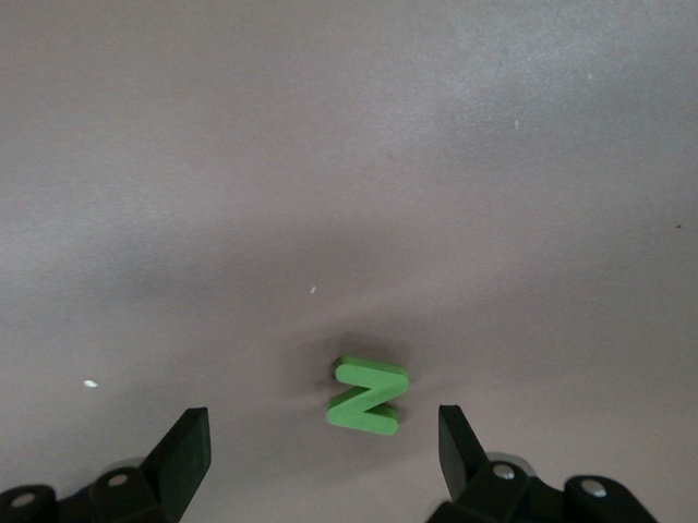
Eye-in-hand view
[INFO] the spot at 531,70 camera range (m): 0.163
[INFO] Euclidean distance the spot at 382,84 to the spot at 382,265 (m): 0.072
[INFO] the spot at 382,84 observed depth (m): 0.164
